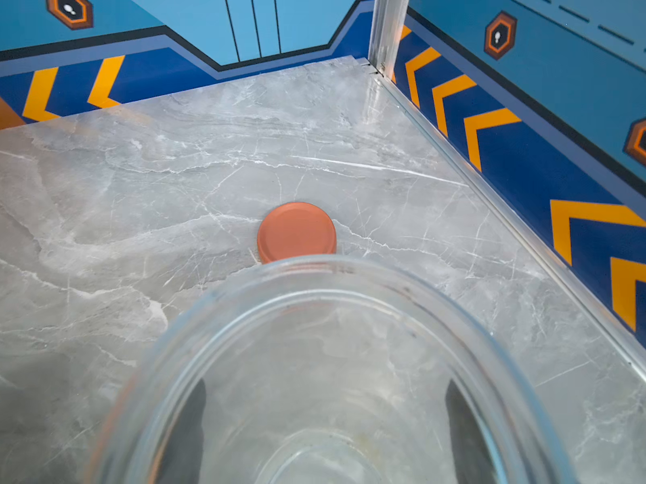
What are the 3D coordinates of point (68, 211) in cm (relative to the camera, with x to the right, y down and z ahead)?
(-29.1, -3.3, 31.3)

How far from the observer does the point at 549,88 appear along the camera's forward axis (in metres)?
0.291

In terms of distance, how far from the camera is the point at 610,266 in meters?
0.299

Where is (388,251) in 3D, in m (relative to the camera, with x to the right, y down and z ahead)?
(0.071, 0.009, 0.295)

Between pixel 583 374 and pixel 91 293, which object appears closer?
pixel 583 374

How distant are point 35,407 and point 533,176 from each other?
0.547 metres

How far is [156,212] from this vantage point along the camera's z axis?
1.031ft

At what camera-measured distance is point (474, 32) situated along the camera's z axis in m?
0.349

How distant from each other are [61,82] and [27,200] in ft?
0.596

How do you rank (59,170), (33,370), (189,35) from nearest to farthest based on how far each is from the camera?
(33,370), (59,170), (189,35)

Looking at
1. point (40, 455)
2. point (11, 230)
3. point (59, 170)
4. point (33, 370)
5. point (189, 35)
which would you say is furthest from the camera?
point (189, 35)

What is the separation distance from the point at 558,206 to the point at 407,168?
185 millimetres

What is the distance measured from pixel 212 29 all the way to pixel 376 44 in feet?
0.943

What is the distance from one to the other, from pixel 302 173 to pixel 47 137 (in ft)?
1.173

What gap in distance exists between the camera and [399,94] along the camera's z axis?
439 millimetres

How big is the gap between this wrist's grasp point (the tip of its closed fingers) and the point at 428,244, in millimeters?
238

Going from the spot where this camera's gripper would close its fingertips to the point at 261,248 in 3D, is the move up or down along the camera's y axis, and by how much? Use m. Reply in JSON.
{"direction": "up", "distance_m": 0.043}

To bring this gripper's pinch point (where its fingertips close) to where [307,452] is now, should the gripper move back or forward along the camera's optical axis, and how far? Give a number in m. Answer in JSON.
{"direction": "back", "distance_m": 0.032}

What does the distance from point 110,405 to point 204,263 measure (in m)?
0.127

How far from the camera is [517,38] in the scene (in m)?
0.304

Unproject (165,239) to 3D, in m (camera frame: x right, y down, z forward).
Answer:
(-0.170, -0.003, 0.297)

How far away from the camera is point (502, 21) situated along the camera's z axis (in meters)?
0.313

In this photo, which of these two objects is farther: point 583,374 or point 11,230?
point 11,230

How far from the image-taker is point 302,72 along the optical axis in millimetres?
469

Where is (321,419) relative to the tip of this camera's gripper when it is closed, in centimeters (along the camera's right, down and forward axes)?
(-0.2, 2.5, 2.6)

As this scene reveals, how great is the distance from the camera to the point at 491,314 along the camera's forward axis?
0.261 meters

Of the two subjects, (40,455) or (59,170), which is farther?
(59,170)
